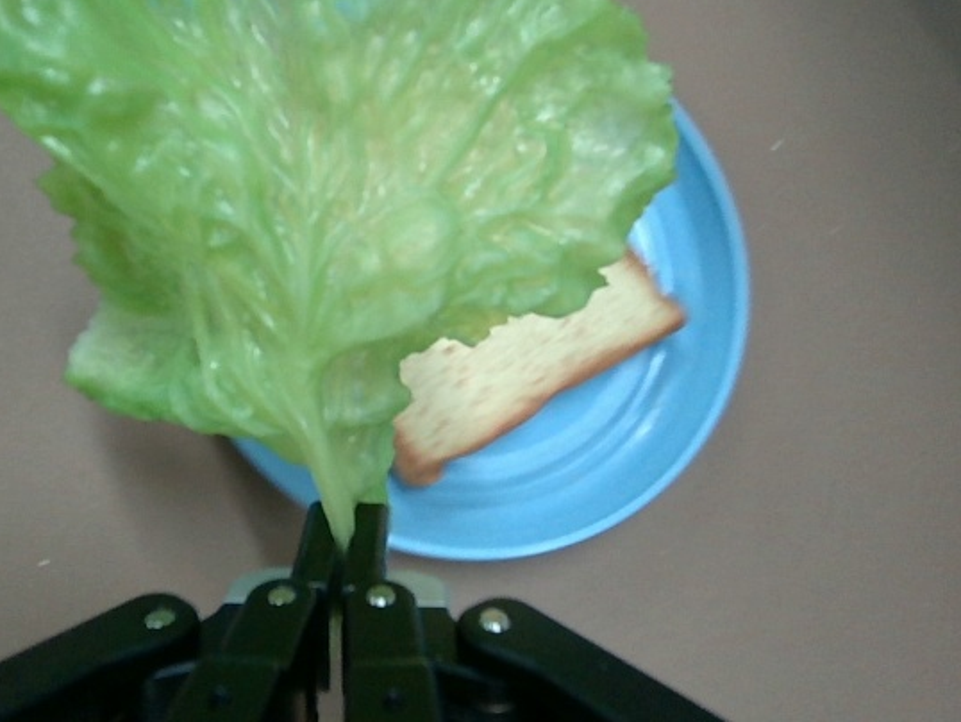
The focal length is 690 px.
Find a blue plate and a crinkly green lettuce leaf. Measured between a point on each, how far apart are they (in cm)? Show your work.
Blue plate: at (613, 436), depth ≈ 23.7 cm
Crinkly green lettuce leaf: at (347, 109), depth ≈ 12.5 cm
Gap across the image ≈ 11.7 cm
Depth gap = 23.7 - 12.5 = 11.2 cm
Distance = √(gap across the image² + depth gap²) = √(11.7² + 11.2²) = 16.2 cm
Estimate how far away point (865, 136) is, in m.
0.308
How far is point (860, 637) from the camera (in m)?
0.248
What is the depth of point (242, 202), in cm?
12.3
